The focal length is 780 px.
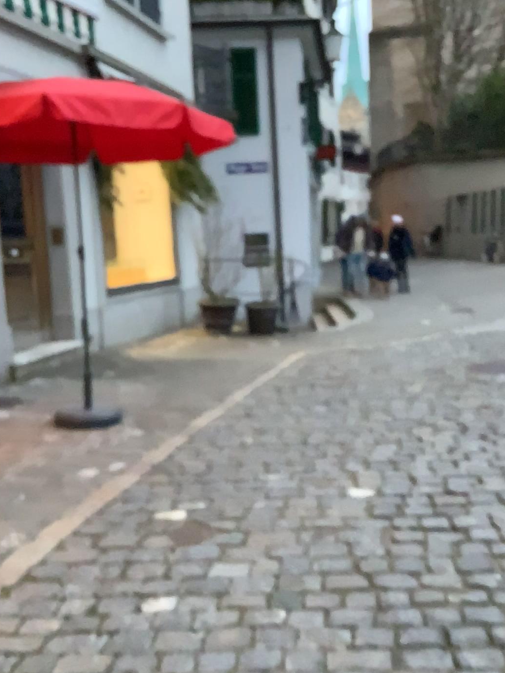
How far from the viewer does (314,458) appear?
4200 millimetres

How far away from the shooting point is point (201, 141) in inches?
180

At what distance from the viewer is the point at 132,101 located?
441cm

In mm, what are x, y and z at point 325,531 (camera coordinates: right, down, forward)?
(302, 806, 3225)

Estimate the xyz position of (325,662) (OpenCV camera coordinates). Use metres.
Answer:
(0.21, 0.95, 2.26)

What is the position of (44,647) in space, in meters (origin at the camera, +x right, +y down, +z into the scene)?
(-0.65, 0.97, 2.48)

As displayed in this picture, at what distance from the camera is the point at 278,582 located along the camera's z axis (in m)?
2.80

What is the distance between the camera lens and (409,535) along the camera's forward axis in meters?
3.12

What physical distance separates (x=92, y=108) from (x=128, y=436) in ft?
6.28

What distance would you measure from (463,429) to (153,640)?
2660 millimetres

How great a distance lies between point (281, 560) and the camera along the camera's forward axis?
2.98 metres

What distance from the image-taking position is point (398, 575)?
2.78m

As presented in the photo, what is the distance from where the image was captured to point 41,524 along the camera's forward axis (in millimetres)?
3495

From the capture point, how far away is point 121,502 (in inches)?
146
